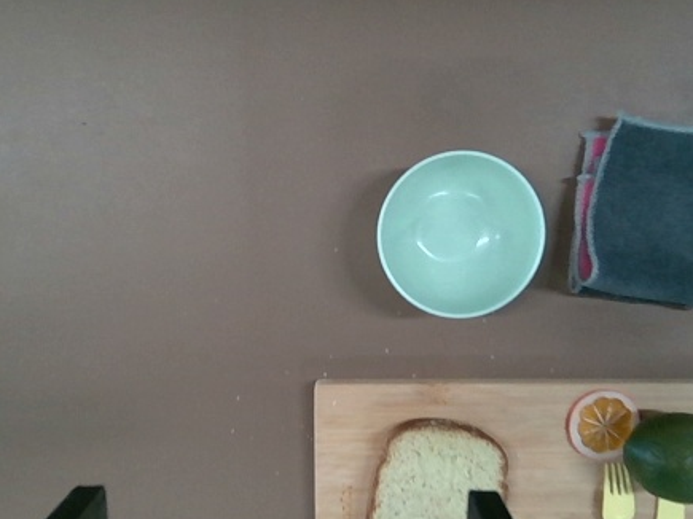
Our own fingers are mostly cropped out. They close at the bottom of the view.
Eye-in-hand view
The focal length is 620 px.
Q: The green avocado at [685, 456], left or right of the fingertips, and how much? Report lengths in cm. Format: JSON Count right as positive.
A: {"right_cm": 26.7}
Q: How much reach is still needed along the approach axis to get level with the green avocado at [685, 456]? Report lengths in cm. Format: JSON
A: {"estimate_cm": 26.5}
